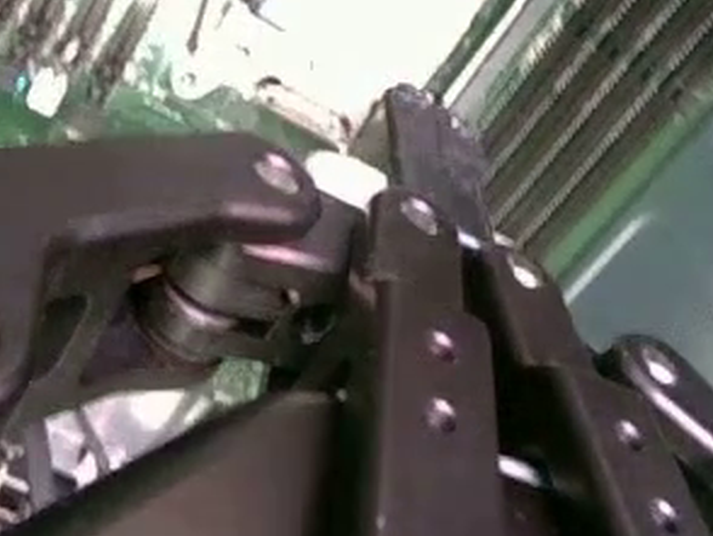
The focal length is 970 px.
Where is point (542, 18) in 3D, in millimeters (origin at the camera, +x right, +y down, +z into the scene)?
(45, -61, 234)

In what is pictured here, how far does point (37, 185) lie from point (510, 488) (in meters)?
0.05

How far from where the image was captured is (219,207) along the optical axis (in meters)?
0.10

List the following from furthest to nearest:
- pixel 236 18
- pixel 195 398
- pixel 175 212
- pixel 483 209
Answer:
1. pixel 195 398
2. pixel 236 18
3. pixel 483 209
4. pixel 175 212

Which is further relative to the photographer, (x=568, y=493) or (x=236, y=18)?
(x=236, y=18)

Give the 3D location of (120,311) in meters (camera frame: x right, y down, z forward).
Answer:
(-0.027, 0.005, 0.109)

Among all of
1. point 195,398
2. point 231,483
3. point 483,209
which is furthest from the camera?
point 195,398

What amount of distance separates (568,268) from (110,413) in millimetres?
162

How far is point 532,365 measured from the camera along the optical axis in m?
0.10

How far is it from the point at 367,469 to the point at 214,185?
4.2cm

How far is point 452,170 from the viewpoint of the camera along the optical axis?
14.3cm

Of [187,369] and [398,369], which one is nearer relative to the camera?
[398,369]

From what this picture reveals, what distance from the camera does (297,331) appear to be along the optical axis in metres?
0.12

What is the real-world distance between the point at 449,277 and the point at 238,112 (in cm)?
15.4

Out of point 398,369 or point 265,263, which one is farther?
point 265,263

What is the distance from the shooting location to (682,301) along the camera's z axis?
23.0 centimetres

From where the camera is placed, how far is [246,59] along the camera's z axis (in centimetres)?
23.6

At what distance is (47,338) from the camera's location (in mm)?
95

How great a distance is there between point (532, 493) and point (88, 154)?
55mm

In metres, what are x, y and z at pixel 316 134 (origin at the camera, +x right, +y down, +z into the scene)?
(-0.011, -0.035, 0.251)

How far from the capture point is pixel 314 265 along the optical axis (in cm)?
11.1

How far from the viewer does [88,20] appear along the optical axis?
0.23 meters

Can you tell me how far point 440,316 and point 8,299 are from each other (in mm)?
44
